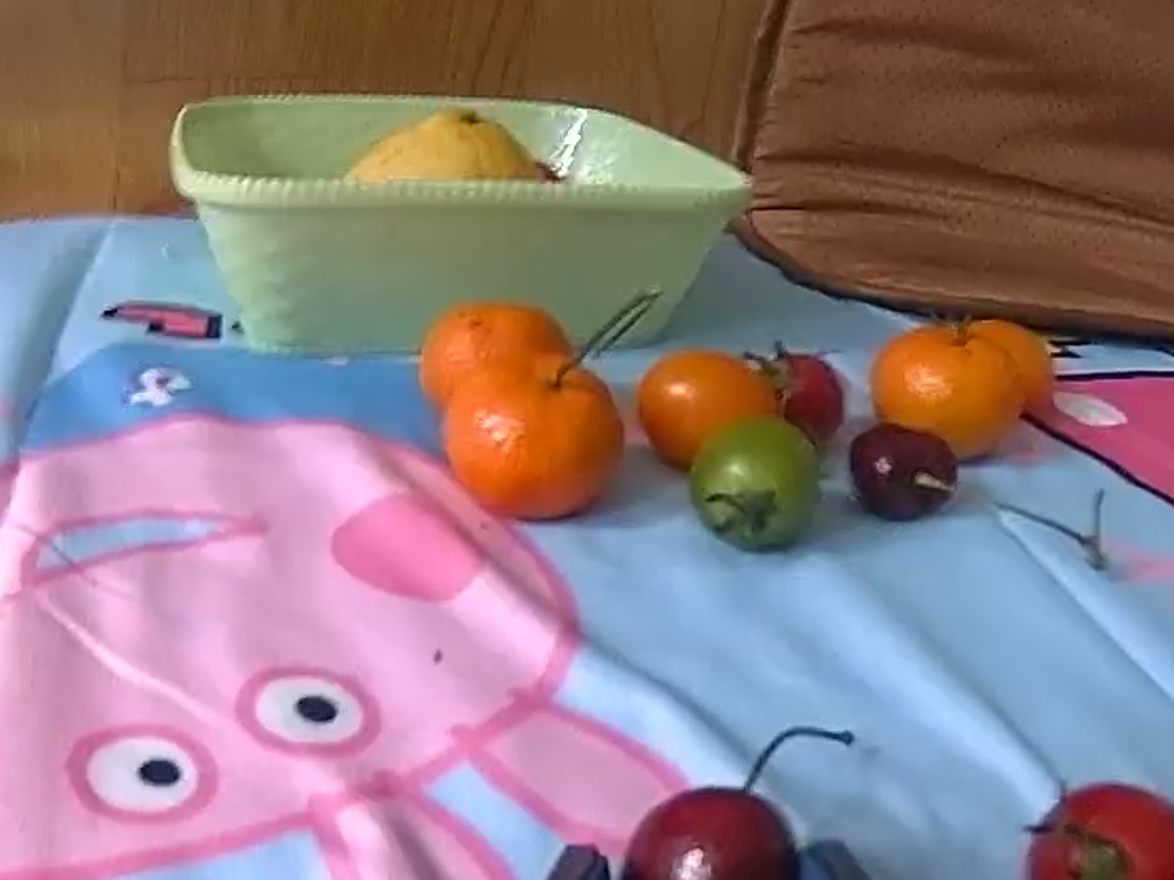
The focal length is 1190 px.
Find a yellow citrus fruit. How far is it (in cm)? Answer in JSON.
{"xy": [445, 151], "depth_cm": 30.8}
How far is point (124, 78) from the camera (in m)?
0.41
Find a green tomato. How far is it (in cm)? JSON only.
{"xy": [757, 481], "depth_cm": 24.6}
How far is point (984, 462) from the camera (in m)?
0.31
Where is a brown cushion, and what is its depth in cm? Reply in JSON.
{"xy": [1039, 84], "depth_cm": 53.5}
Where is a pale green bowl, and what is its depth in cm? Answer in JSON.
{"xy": [452, 259], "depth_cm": 30.0}
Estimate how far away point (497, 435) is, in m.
0.24
